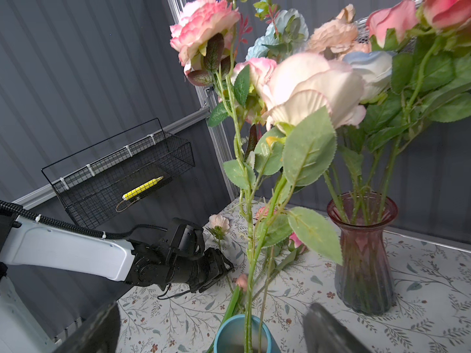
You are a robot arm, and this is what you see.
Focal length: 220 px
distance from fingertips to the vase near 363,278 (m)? 0.405 meters
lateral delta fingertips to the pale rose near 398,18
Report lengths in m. 0.228 meters to the right
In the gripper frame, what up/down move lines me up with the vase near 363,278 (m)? 0.214 meters down
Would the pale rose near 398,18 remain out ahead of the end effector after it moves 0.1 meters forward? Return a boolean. true
